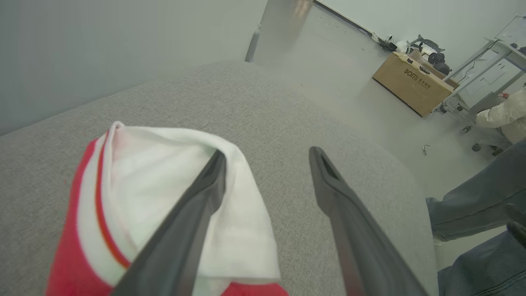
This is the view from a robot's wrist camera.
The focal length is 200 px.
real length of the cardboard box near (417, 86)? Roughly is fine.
52 centimeters.
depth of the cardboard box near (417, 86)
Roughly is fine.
153 centimeters.
